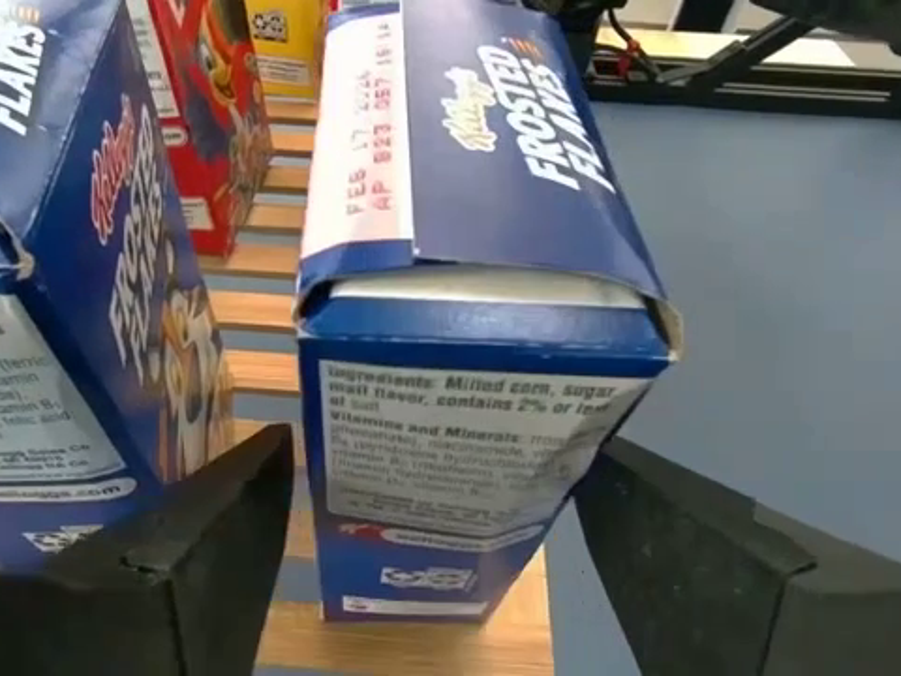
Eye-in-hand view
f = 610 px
(1) The red box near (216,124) right of the gripper? Yes or no?
Solution: no
(2) Along the gripper's pointing direction, would the red box lie beyond a 200 mm advance? Yes or no?
Solution: no
(3) Estimate the vertical offset, in the gripper's frame, from the end-effector axis to the red box. Measure in mm.
Solution: Go 55 mm up.
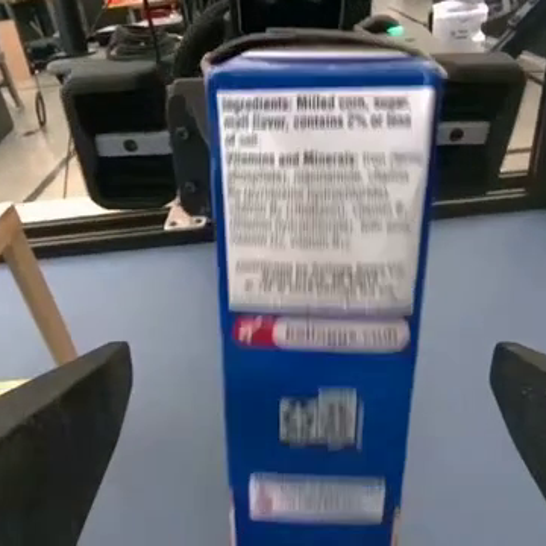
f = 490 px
(4) Estimate the vertical offset, in the gripper's frame, from the end-effector axis to the box near (323,114). Measure in mm.
Solution: Go 53 mm up.
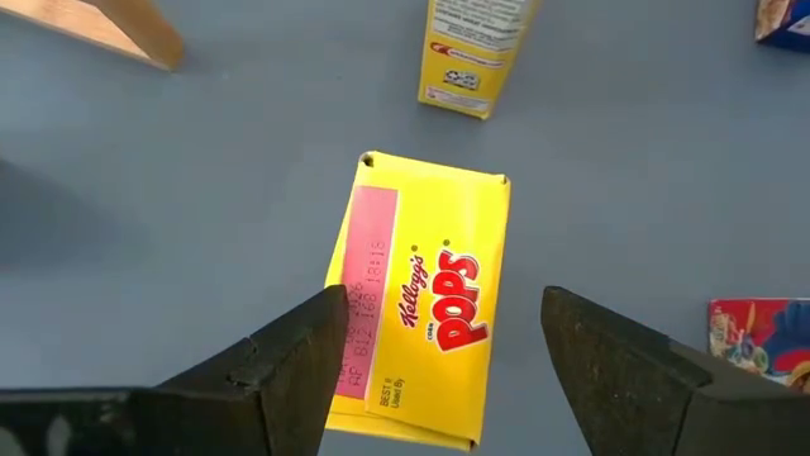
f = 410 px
(5) Estimate the vertical offset, in the gripper's frame, from the end-effector axis to the yellow cereal box near (414,265). Measure in mm.
Solution: Go 12 mm up.
